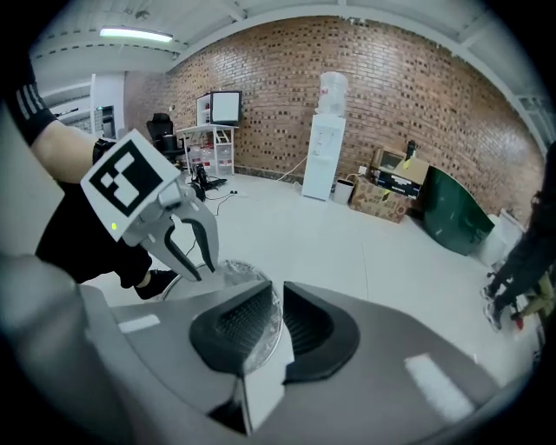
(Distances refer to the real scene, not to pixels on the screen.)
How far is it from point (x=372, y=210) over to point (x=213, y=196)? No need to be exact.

approximately 1.67 metres

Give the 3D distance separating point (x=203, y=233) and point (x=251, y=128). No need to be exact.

approximately 2.06 metres

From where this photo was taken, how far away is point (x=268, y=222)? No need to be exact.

approximately 0.96 metres

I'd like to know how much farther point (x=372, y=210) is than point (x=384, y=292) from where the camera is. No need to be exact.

approximately 0.69 metres

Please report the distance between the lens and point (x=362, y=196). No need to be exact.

approximately 1.19 metres

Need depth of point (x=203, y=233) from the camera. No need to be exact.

approximately 0.17 metres

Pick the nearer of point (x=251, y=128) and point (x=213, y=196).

point (x=213, y=196)

